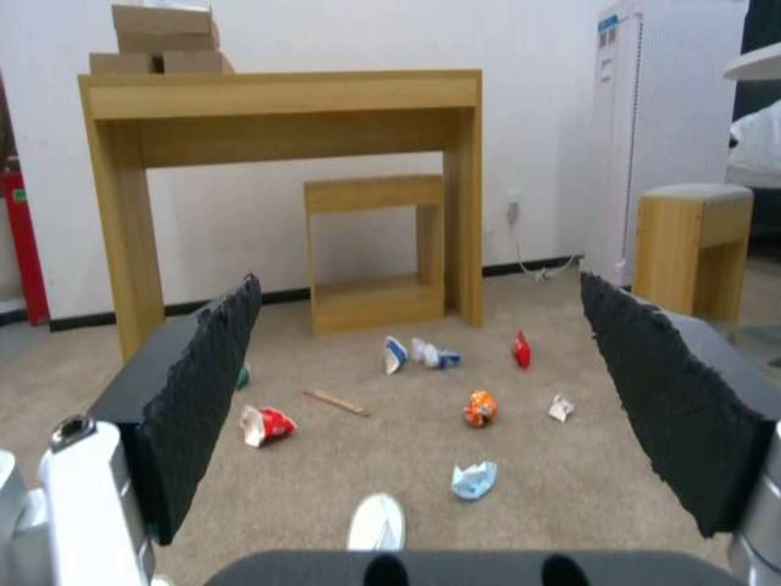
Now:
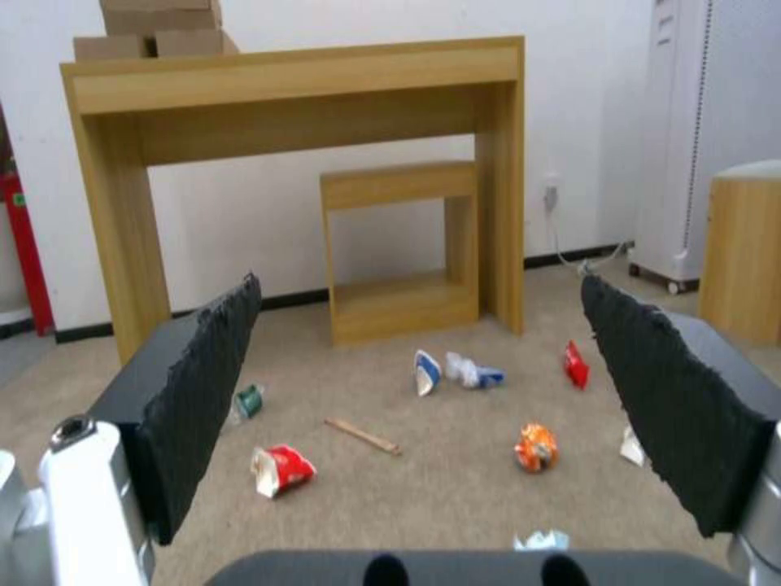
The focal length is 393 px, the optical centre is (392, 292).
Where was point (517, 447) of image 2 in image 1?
[465, 408]
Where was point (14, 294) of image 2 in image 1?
[8, 285]
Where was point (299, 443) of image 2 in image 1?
[282, 407]
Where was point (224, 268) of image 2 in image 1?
[212, 265]
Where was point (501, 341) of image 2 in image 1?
[462, 333]
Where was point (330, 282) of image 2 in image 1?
[311, 280]
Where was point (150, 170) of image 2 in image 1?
[149, 172]
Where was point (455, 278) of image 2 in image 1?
[425, 279]
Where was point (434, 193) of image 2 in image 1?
[407, 201]
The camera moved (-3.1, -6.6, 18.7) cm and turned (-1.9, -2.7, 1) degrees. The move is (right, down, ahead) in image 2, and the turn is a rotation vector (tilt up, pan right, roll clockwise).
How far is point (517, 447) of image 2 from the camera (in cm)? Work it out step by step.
Same point in image 1: (465, 408)
Lens distortion: small, but non-square pixels can throw off triangulation
Estimated depth ≈ 90.7 cm
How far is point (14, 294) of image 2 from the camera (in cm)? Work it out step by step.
Same point in image 1: (8, 285)
Lens distortion: small
Without the rotation = (8, 285) rotated by (1.9, 2.7, -1) degrees = (42, 279)
Shift in x = 42 − 14 = 28 px
Pixels from centre = 42 − 392 = -350 px
Depth = (focal length × move right − pixels from centre × move ahead) / shift = (393 × (-3.1) − (-350) × 18.7) / 28 = (-1218.3 − (-6545)) / 28 = 5326.7 / 28 = 190.2 cm
